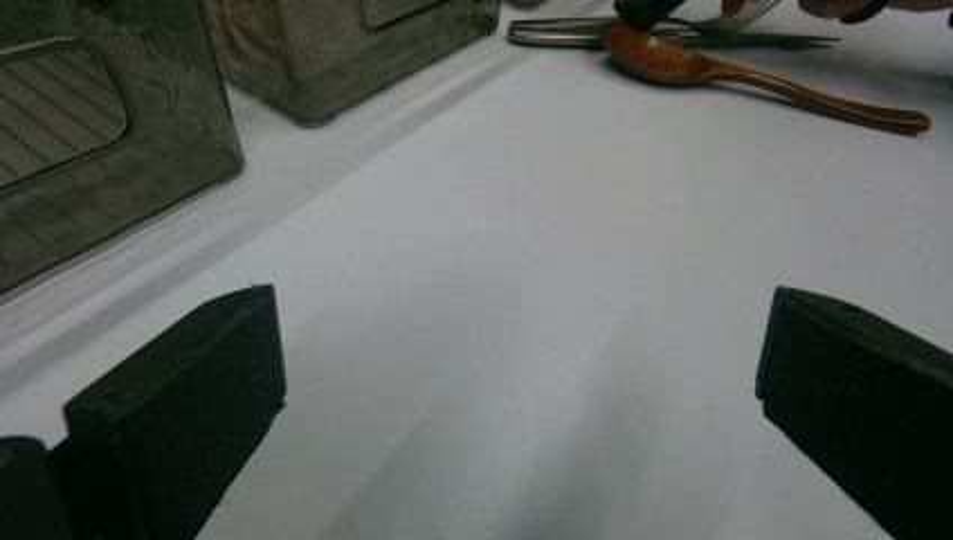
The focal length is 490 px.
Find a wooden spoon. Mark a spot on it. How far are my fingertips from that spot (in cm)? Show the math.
Where the fingertips would meet: pixel (518, 302), depth ≈ 11.4 cm
Wooden spoon: pixel (670, 64), depth ≈ 26.5 cm
Forward = object depth - fingertip depth = 26.5 - 11.4 = 15.1 cm
Right of the fingertips ≈ 9.7 cm
Down from the fingertips ≈ -12.0 cm
Straight-line distance = √(forward² + right² + down²) = √(15.1² + 9.7² + (-12.0)²) = 21.6 cm
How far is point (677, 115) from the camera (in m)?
0.254
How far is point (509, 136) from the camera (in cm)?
22.7
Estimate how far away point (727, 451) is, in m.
0.139
